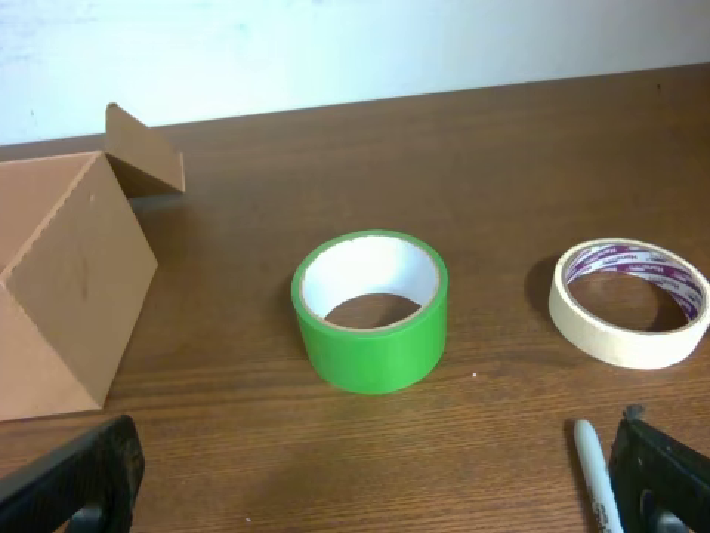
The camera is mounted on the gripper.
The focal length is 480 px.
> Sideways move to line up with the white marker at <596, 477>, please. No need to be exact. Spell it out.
Ten centimetres right.
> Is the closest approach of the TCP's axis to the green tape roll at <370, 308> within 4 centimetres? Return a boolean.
False
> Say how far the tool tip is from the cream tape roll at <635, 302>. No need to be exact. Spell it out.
Twenty-eight centimetres.
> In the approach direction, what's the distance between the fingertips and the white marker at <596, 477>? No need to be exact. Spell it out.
Nine centimetres.
